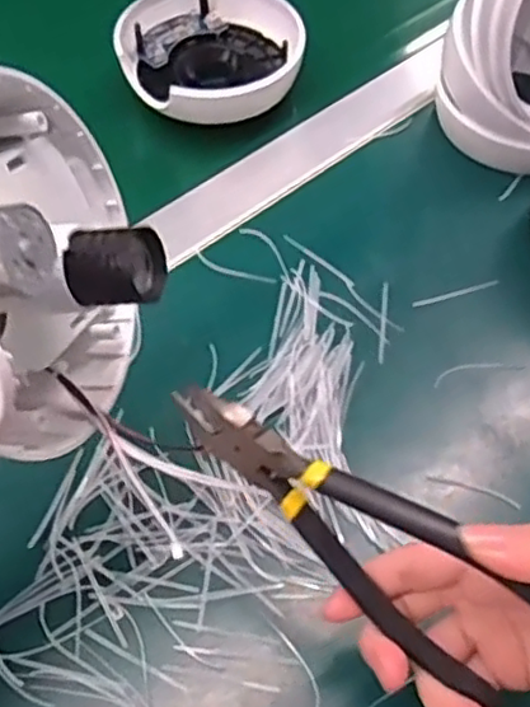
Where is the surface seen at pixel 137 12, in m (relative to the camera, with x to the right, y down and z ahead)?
(-0.082, -0.222, 0.519)

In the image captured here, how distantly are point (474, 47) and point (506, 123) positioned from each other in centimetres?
4.7

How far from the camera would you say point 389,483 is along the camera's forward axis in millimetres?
361

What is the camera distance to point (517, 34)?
52.7 centimetres

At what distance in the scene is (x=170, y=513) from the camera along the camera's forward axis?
0.352 m

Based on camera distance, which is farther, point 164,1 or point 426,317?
point 164,1

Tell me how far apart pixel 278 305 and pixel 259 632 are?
0.177 metres

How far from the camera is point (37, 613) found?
12.85 inches

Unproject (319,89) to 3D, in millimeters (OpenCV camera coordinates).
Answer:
(58, -275, 818)

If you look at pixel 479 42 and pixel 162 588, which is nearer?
pixel 162 588

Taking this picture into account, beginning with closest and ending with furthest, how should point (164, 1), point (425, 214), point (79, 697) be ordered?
point (79, 697)
point (425, 214)
point (164, 1)

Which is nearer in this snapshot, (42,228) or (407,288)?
(42,228)

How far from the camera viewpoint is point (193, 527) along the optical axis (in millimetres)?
349

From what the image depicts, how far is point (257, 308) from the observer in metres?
0.423

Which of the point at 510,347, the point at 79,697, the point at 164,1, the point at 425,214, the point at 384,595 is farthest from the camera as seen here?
the point at 164,1

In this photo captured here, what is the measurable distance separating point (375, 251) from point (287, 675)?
0.789 ft

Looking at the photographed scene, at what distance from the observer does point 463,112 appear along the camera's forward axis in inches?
18.61

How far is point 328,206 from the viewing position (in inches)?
18.40

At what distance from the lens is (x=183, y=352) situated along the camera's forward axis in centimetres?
40.5

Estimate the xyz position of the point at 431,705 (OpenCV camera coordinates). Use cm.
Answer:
(5.9, 12.4, 26.0)

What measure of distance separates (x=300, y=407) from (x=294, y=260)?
99mm

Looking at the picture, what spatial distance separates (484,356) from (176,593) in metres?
0.200
